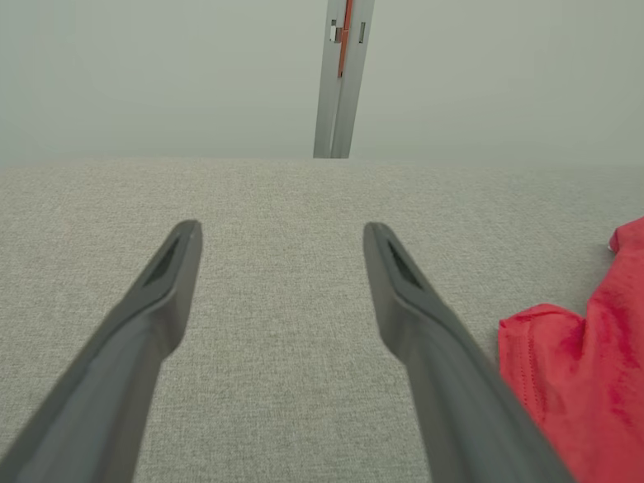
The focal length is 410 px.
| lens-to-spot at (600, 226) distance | 408 mm |
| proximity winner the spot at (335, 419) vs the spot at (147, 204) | the spot at (335, 419) |
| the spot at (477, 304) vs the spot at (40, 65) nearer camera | the spot at (477, 304) |
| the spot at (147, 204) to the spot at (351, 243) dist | 188 mm |
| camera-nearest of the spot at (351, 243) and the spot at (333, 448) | the spot at (333, 448) |
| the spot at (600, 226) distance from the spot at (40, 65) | 829 mm |
